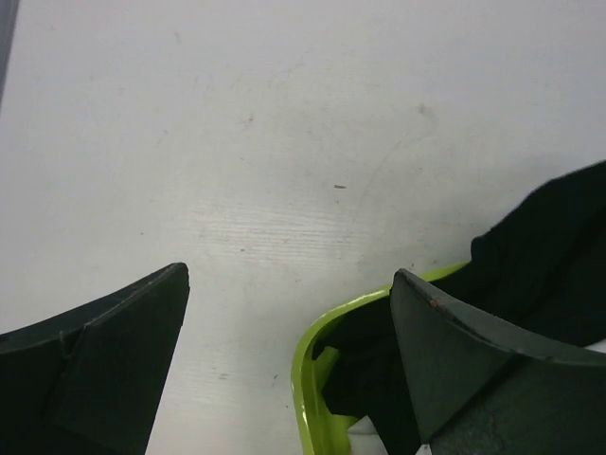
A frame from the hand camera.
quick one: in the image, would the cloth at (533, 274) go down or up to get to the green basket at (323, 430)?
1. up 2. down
2

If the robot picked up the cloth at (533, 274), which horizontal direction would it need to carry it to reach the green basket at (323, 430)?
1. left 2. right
1

